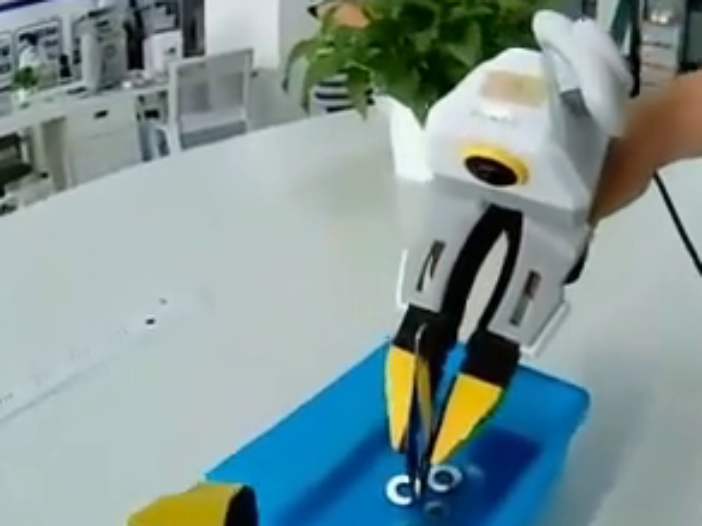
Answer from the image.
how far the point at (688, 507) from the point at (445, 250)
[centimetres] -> Around 20 centimetres
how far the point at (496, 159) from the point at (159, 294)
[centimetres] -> Around 40 centimetres
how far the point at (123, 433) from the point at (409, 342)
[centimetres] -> Around 22 centimetres
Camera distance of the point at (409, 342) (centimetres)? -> Around 23 centimetres
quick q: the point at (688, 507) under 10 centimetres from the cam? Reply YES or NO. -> NO
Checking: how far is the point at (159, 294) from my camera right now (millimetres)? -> Around 487 millimetres
